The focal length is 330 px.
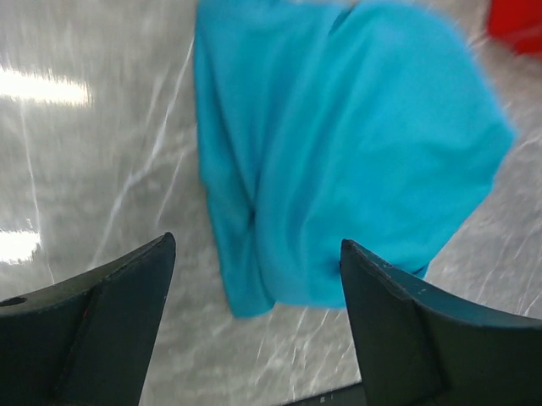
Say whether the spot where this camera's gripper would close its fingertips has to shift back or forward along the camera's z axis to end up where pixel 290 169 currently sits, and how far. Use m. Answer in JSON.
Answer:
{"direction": "forward", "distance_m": 0.102}

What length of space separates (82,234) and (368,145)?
239mm

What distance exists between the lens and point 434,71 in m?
0.30

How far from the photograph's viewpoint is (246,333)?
0.991 ft

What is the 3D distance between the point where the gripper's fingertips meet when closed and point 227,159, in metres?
0.12

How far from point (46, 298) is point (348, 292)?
0.10m

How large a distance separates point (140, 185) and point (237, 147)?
0.08m

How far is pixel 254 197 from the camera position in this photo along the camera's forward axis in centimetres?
25.6

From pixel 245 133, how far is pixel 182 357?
19.2 cm

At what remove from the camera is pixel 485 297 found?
1.632 ft

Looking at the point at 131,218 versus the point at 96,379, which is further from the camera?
the point at 131,218

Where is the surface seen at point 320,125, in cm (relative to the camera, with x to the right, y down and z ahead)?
(3.9, -6.2, 25.7)

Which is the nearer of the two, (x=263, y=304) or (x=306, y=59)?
(x=306, y=59)

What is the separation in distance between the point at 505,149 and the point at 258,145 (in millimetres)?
263

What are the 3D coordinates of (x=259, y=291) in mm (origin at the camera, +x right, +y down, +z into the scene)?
(-9, 74, 283)

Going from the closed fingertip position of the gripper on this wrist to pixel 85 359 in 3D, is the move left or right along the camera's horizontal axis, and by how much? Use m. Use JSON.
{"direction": "left", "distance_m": 0.039}

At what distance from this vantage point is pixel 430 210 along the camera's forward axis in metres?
0.34

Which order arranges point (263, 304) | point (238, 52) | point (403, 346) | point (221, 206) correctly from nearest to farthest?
point (403, 346) < point (238, 52) < point (221, 206) < point (263, 304)

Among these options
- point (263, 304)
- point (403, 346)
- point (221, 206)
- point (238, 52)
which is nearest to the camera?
point (403, 346)

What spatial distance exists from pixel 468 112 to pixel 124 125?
1.012 ft

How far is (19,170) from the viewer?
0.667ft

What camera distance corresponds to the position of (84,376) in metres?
0.08

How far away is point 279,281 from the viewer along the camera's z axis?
0.26 m

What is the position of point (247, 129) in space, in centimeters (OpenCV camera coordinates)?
(-1.6, -5.6, 24.5)

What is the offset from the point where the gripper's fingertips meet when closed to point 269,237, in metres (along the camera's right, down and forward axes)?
(0.006, 0.007, 0.105)

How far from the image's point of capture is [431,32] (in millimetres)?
296

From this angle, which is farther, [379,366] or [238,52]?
[238,52]
